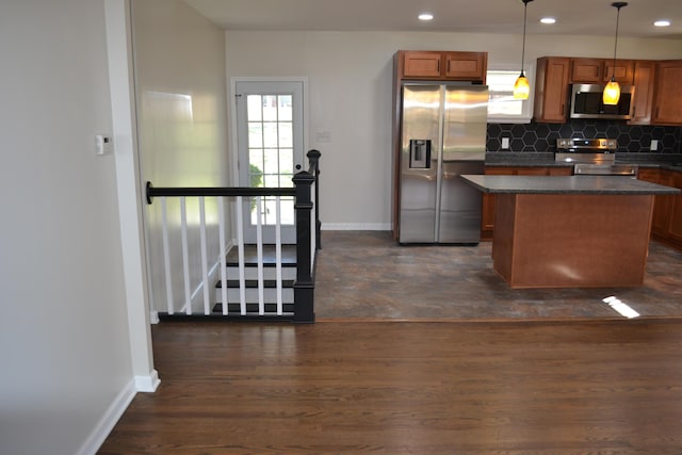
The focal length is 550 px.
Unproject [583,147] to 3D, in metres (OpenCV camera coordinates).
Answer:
(2.95, -0.97, 6.69)

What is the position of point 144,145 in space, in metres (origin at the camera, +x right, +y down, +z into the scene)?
(-1.28, -0.53, 3.58)

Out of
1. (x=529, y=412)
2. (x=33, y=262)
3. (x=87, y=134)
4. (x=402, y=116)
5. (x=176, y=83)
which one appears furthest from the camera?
(x=402, y=116)

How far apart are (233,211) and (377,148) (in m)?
1.87

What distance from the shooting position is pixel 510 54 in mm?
6406

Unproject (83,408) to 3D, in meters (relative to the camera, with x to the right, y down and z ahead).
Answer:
(-1.05, 0.74, 2.23)

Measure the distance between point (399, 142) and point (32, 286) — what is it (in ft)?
15.3

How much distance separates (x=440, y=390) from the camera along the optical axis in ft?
9.37

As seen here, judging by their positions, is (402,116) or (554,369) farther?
(402,116)

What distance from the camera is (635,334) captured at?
143 inches

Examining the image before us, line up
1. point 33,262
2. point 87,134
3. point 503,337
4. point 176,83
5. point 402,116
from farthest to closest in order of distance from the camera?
point 402,116 → point 176,83 → point 503,337 → point 87,134 → point 33,262

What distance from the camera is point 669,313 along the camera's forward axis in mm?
3994

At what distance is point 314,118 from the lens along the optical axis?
6.52m

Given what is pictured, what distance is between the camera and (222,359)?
3184 millimetres

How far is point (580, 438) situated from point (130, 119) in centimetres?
248

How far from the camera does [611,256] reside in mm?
4582

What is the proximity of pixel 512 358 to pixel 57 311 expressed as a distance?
2.43m

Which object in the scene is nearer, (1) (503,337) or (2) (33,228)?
(2) (33,228)

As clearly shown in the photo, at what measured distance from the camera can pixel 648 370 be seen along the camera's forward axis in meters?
3.10

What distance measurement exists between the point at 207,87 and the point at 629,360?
14.0ft

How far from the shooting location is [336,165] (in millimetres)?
6660

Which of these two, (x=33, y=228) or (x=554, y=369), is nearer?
(x=33, y=228)

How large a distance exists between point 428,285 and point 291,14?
284 cm
